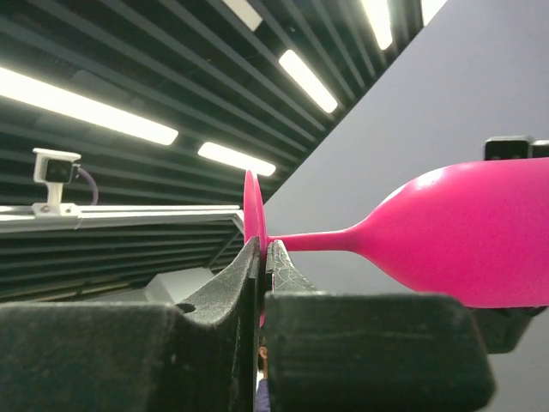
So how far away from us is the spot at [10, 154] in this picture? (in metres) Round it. 2.2 metres
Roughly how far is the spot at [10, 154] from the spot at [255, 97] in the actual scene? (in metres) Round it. 2.0 metres
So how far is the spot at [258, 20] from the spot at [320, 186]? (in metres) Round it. 2.2 metres
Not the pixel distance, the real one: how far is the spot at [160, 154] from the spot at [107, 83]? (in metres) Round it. 0.8 metres
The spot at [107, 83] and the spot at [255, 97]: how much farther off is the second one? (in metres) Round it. 1.0 metres
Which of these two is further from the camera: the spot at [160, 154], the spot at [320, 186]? The spot at [160, 154]
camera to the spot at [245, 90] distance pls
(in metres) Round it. 3.1 metres
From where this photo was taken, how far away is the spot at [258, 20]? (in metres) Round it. 2.6 metres
